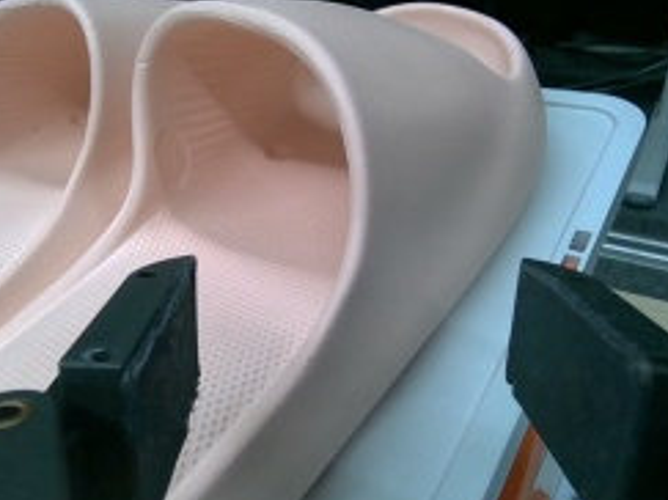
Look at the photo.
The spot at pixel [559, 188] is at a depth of 204 mm.
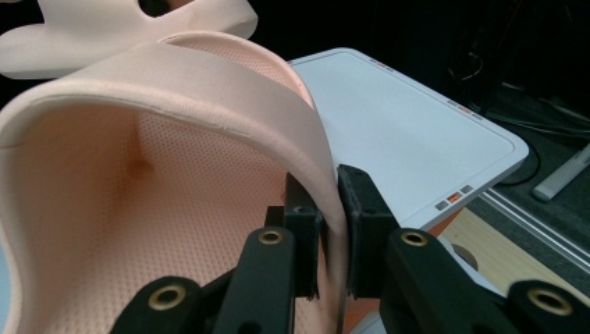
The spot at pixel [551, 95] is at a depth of 1761 mm.
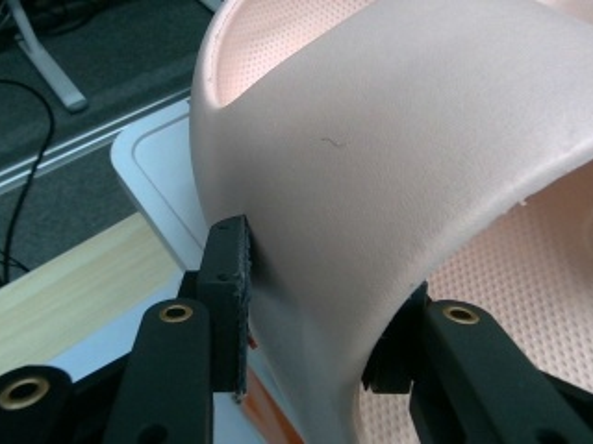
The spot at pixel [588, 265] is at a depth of 145 mm.
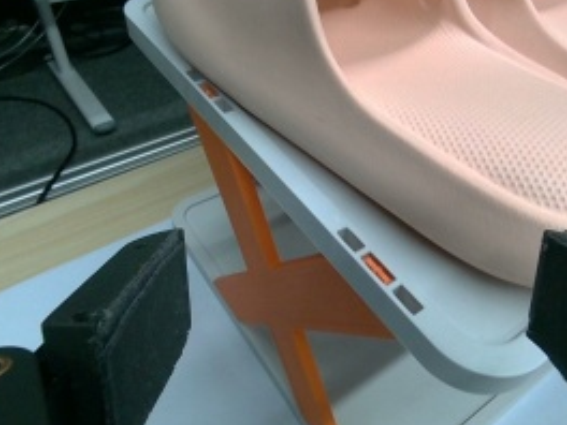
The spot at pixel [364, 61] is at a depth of 174 mm.
